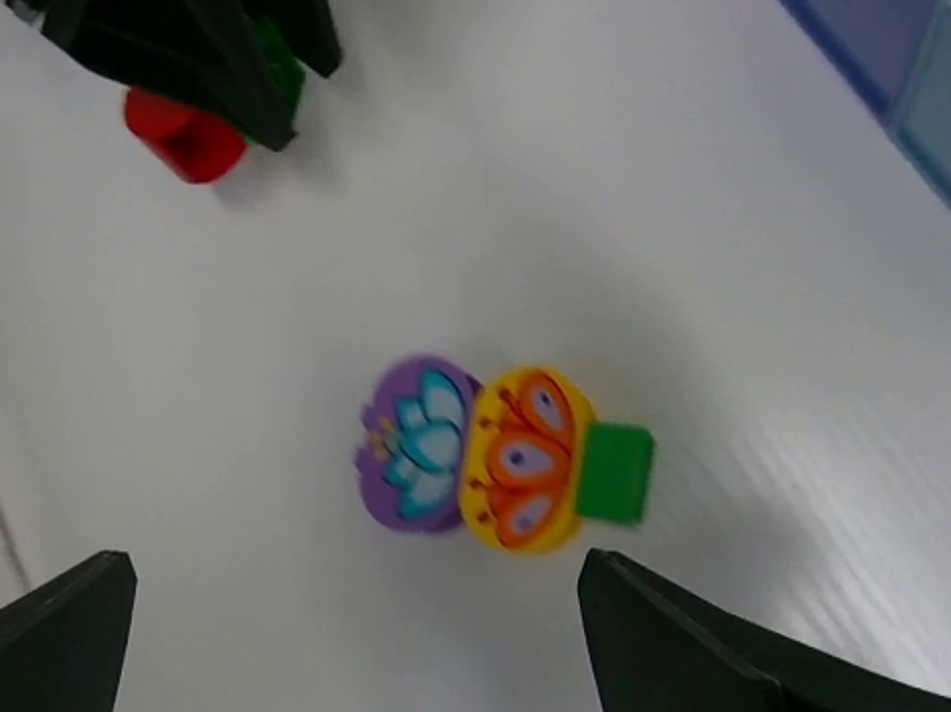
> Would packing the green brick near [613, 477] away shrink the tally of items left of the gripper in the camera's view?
no
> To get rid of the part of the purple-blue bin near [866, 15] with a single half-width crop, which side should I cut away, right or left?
right
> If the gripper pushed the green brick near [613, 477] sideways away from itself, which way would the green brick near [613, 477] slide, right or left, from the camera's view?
right
